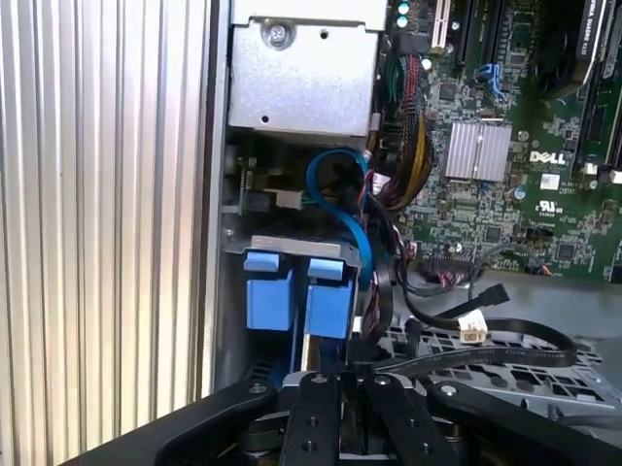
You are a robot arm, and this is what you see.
camera depth of the spot at pixel column 198, row 419 (m) = 0.092
the spot at pixel column 87, row 301 depth (from camera) (m) = 0.376
closest between the spot at pixel column 151, row 301 and the spot at pixel column 577, row 94 = spot at pixel column 577, row 94
